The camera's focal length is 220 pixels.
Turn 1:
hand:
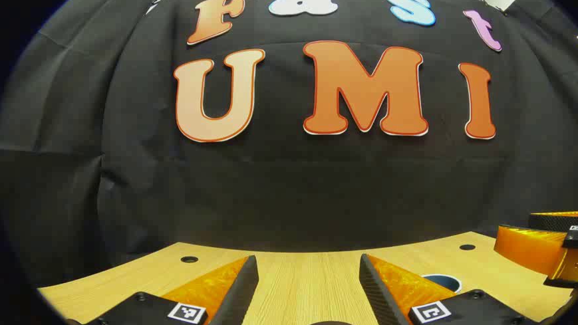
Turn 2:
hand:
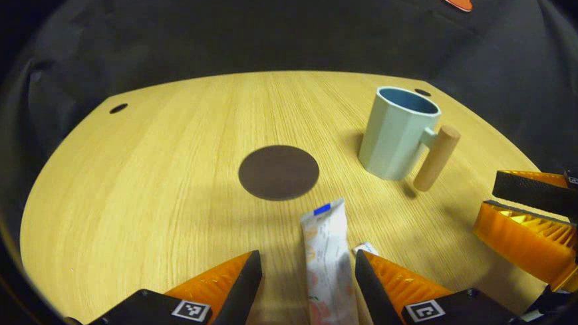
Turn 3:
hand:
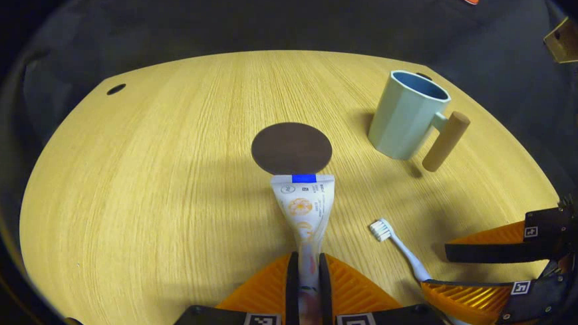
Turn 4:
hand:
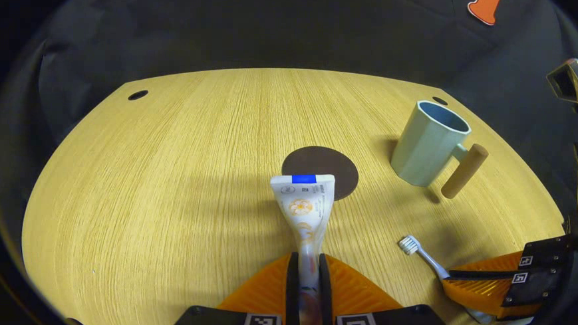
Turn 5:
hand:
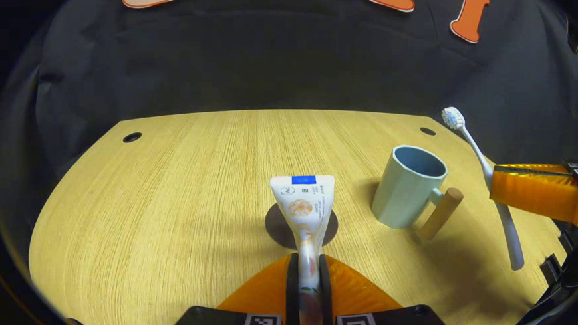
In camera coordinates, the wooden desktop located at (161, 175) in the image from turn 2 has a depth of 22 cm.
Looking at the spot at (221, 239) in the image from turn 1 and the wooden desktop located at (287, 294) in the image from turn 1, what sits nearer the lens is the wooden desktop located at (287, 294) in the image from turn 1.
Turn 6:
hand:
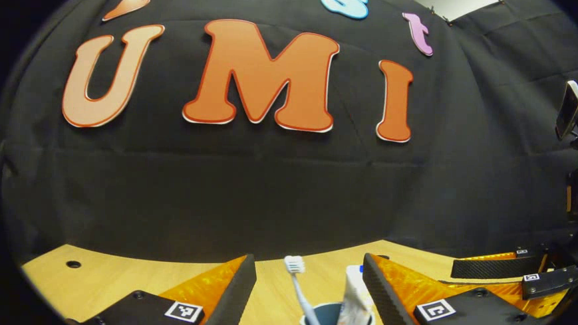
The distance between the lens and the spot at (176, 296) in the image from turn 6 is 7 cm.
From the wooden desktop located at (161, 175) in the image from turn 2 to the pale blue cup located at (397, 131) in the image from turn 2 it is 26 cm.
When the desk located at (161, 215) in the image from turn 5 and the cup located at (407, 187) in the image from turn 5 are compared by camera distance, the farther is the desk.
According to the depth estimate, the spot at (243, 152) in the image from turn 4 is 27 cm from the camera.
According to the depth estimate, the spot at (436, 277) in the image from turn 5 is 19 cm from the camera.
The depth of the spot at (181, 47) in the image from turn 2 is 36 cm.
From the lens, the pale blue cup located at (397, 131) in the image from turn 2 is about 18 cm away.
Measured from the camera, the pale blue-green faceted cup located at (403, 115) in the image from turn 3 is 20 cm away.
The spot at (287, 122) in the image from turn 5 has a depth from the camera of 56 cm.
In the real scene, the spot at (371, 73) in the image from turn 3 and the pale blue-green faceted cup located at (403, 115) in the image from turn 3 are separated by 30 cm, point to point.
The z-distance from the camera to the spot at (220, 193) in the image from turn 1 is 52 cm.
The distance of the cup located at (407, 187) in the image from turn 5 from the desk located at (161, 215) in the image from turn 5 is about 34 cm.
